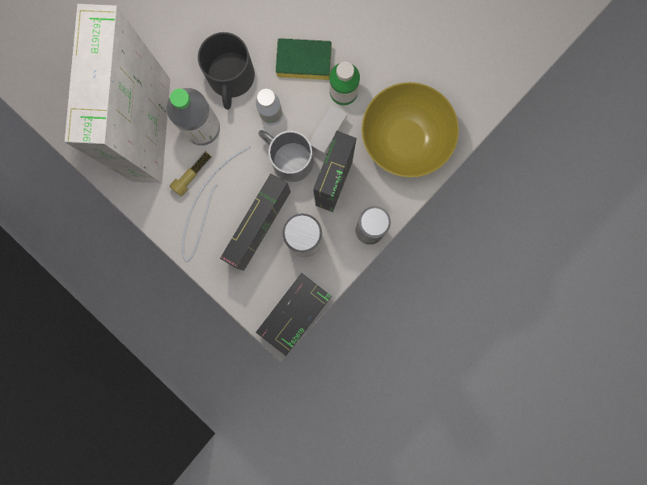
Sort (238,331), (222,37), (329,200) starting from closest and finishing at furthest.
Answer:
(329,200)
(222,37)
(238,331)

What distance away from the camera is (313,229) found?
1.004 metres

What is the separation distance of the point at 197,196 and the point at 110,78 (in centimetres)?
32.0

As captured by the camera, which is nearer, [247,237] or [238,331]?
[247,237]

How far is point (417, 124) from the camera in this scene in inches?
44.84

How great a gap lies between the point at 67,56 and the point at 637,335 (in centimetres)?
159.9

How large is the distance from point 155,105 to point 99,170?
0.590 feet

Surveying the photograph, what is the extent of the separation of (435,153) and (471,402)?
860 millimetres

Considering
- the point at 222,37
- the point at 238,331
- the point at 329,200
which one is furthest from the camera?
the point at 238,331

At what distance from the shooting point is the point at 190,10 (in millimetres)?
1167

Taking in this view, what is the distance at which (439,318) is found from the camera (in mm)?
1707

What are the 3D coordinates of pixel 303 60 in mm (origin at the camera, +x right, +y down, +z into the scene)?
(-37, -340, 1126)

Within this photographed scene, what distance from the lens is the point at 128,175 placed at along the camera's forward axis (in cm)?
107.9

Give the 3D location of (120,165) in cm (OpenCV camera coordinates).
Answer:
(-33.1, -12.6, 98.9)

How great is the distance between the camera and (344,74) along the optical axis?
1.040 m

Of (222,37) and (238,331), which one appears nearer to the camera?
(222,37)

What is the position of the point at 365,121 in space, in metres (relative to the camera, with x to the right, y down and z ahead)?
(0.077, -0.219, 1.093)

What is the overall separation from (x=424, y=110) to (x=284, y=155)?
0.276 meters

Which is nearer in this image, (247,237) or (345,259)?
(247,237)

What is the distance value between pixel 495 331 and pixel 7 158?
1488mm

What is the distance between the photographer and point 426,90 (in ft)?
3.589

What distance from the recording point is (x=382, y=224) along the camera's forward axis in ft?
3.254

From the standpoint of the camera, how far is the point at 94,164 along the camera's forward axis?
3.747ft
